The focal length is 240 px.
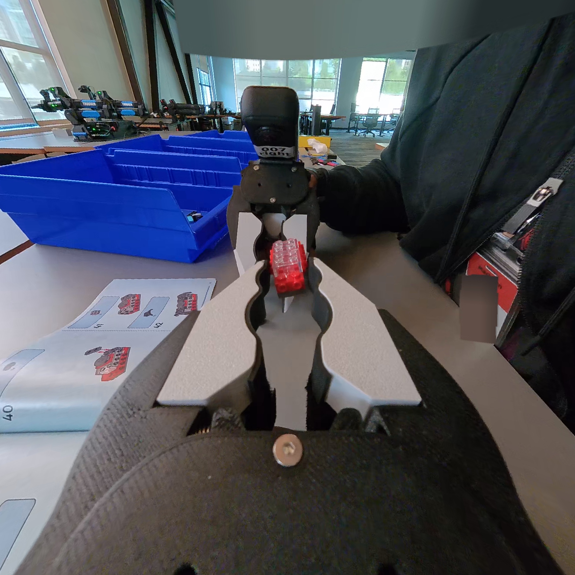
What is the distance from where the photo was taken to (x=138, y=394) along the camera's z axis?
0.065 m

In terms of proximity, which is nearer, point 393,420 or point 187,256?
point 393,420

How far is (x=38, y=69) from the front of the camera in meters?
2.780

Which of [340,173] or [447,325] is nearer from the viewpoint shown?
[447,325]

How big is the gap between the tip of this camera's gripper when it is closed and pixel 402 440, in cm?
11.3

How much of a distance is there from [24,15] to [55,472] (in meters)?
4.801

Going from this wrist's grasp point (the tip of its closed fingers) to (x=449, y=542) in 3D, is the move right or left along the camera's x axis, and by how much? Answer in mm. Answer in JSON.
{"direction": "right", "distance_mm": 26}

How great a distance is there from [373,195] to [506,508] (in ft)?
1.294

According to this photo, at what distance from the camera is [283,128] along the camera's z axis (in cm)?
19.0

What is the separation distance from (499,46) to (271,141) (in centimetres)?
21.6

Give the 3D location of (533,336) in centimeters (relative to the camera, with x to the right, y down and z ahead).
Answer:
(20.0, 4.0, 19.6)

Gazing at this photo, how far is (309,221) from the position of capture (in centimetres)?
24.8

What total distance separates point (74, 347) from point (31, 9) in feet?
15.890

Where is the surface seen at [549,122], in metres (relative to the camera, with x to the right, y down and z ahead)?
(0.201, -0.127, 0.185)

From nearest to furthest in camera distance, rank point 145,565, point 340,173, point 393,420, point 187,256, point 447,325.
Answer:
point 145,565 → point 393,420 → point 447,325 → point 187,256 → point 340,173

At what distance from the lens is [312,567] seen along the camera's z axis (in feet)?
0.121

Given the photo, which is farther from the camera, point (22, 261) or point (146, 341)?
point (22, 261)

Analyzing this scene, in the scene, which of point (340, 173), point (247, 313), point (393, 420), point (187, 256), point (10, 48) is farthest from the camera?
point (10, 48)

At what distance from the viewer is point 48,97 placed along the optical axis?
171.4cm

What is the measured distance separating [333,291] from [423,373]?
4.6 cm

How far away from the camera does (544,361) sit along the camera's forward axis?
0.194 metres

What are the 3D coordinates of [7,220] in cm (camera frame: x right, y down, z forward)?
(-51.4, -12.2, 44.2)

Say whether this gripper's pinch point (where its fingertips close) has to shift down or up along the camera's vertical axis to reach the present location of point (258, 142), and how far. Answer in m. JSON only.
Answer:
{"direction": "up", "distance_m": 0.115}

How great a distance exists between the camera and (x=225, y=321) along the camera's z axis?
0.089 meters

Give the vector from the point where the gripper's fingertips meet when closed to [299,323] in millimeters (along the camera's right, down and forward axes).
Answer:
(12, 54, 100)

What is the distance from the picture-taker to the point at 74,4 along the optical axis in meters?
3.168

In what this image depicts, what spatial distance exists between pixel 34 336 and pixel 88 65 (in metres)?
5.175
